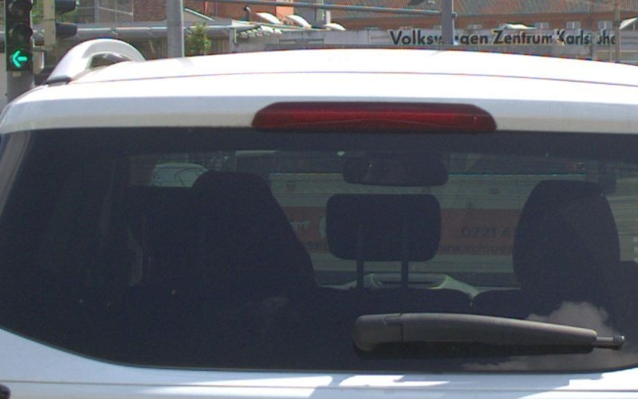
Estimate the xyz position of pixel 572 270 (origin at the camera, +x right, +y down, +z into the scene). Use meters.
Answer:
(0.36, 0.10, 3.68)

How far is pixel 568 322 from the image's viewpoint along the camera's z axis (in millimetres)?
3642

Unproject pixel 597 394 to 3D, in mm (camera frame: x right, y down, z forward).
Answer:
(386, 269, 3617)

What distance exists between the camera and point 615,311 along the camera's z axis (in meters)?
3.65

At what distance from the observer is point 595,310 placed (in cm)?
362

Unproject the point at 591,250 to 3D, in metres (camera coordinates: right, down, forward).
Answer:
(0.38, 0.07, 3.64)

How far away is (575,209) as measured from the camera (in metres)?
3.70

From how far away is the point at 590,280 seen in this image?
3.64 m

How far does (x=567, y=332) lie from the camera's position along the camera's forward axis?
360 cm

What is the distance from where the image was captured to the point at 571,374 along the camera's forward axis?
3.64 m

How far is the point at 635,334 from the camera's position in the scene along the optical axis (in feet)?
12.0

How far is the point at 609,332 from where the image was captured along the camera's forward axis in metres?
3.59
